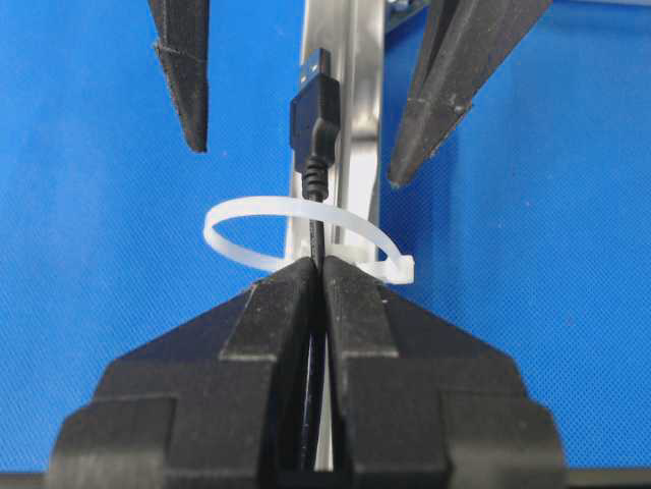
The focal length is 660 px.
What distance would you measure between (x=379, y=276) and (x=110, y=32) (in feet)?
0.54

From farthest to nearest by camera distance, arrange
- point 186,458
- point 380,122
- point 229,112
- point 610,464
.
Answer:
point 229,112 > point 380,122 > point 610,464 > point 186,458

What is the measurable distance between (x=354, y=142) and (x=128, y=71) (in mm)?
103

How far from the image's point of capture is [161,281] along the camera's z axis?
231 millimetres

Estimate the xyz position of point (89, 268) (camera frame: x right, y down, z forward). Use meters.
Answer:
(-0.082, 0.005, 0.232)

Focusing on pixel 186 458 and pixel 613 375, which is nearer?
pixel 186 458

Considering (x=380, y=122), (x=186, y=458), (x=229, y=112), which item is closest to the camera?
(x=186, y=458)

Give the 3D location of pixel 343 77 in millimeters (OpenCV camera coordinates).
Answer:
(8, -64, 240)

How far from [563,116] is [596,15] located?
56mm

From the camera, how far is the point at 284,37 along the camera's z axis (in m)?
0.28

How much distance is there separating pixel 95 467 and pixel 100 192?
7.65 inches

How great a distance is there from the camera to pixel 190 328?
3.81 inches

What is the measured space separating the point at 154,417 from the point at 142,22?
0.24m

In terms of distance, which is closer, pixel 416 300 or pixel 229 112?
pixel 416 300

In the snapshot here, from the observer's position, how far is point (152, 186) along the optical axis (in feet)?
0.81

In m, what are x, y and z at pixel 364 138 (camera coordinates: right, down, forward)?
(0.015, -0.040, 0.229)

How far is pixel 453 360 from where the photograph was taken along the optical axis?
3.23 inches

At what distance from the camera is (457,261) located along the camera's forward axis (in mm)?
235

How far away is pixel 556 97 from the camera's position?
26.5 cm

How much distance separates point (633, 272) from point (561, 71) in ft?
0.29

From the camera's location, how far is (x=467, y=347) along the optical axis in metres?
0.09

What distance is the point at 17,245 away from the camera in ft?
0.77
